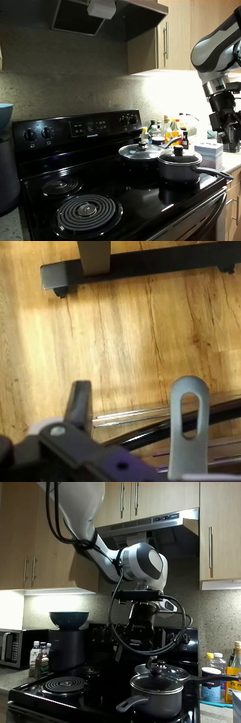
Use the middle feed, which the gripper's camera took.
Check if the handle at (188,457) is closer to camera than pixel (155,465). yes
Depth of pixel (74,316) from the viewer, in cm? Looks like 127.1 centimetres.
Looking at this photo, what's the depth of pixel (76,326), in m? About 1.270 metres.
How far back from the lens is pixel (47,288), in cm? 118.6 centimetres or so.
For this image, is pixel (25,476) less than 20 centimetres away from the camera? yes
